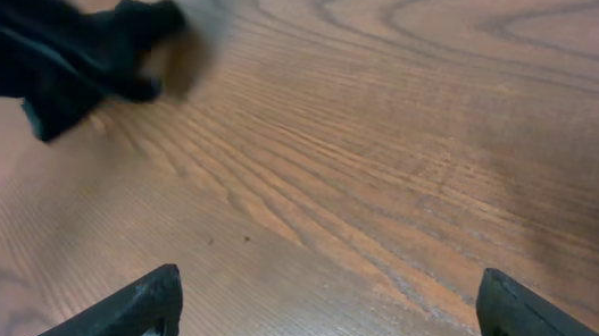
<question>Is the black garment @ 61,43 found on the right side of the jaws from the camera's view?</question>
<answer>Nope</answer>
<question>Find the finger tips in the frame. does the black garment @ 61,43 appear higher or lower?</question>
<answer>The black garment @ 61,43 is higher in the frame.</answer>
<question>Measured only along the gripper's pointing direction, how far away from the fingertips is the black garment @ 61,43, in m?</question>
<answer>Projected onto the approach axis, the distance from the fingertips to the black garment @ 61,43 comes to 0.330 metres.</answer>
